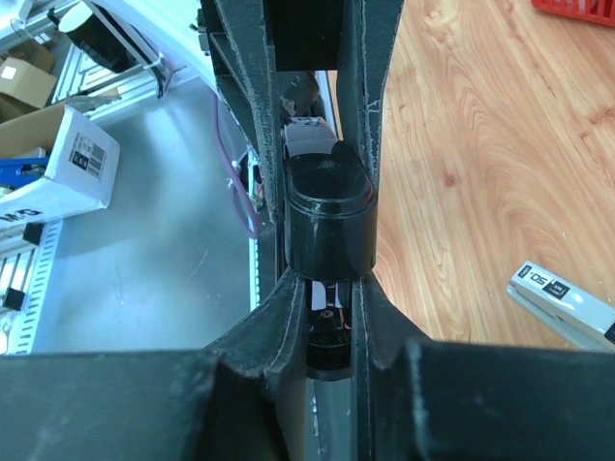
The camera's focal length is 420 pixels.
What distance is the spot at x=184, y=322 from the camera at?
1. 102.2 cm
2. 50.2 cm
2.
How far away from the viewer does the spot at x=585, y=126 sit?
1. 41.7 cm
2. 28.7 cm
1.
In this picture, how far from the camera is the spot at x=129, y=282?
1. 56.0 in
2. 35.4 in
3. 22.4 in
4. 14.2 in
3.
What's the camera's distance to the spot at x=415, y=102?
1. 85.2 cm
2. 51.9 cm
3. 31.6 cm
2.
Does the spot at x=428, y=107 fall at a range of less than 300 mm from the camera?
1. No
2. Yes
1.
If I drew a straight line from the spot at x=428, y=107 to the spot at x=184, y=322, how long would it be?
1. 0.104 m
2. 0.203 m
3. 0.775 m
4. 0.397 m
4.
